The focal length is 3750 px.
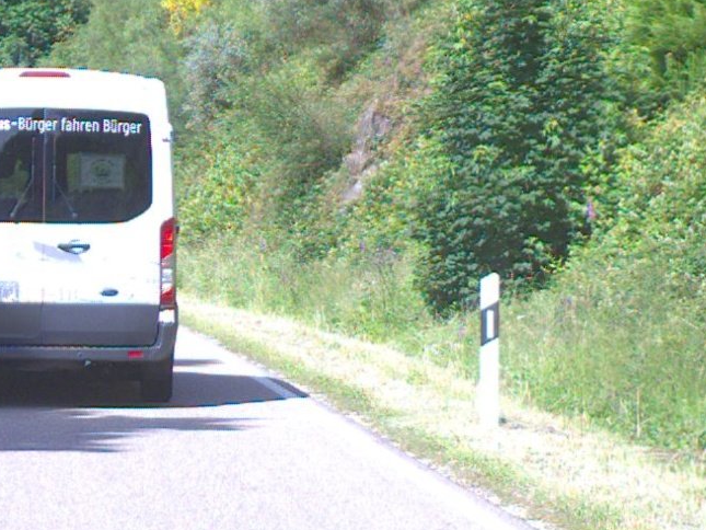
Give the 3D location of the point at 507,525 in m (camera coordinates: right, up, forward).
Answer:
(0.73, -1.23, 17.90)

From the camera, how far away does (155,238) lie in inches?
1046

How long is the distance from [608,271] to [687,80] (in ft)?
29.1

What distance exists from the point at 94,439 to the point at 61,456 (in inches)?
60.0

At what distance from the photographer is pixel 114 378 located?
27.6 metres

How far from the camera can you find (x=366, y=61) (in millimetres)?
66334

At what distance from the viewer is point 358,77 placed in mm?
66776

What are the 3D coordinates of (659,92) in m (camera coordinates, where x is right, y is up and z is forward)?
(3.26, 1.82, 40.07)

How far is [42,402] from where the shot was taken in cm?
2742

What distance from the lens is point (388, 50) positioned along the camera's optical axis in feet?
214

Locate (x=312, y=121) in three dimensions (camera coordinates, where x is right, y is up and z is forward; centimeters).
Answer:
(-67, 236, 6184)

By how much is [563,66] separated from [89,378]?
1366 cm

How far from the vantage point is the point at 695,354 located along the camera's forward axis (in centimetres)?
2912

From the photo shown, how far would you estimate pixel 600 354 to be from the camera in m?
32.1

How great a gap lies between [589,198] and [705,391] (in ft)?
40.3

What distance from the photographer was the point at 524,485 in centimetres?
2030
